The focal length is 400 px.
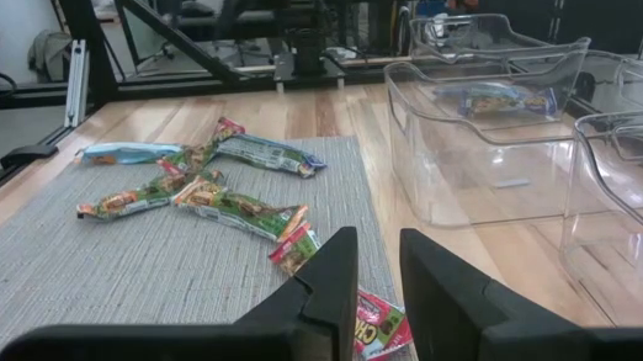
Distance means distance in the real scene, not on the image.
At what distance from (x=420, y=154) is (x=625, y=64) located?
0.264 m

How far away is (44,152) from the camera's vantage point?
1.741 feet

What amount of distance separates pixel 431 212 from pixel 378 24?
95.6 centimetres

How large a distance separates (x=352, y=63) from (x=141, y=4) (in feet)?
1.222

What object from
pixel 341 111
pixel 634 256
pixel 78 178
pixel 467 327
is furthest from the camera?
pixel 341 111

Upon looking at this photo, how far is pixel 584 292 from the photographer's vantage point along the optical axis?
0.276 m

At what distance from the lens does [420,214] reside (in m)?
0.366

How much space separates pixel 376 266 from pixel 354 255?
234 millimetres

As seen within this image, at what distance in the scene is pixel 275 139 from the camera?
0.536m

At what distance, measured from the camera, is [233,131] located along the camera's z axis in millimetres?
513

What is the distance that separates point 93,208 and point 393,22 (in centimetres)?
102.5

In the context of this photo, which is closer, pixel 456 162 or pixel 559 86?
pixel 456 162

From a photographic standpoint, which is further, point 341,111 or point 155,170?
point 341,111

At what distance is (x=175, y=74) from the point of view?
0.765 metres

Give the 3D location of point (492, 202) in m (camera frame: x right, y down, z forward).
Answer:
(0.160, 0.021, 0.366)

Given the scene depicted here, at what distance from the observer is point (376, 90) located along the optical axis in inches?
27.24

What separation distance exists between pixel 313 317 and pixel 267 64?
0.840 metres

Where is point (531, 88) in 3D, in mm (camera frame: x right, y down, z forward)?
(292, -128, 537)

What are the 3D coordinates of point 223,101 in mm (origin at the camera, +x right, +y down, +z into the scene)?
(-165, -134, 686)

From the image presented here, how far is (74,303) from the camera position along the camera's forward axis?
0.982 feet

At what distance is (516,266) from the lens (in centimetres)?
30.4

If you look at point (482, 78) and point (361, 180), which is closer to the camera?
point (361, 180)

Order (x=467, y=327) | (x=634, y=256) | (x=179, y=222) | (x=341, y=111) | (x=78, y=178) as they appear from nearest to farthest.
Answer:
(x=467, y=327) → (x=634, y=256) → (x=179, y=222) → (x=78, y=178) → (x=341, y=111)
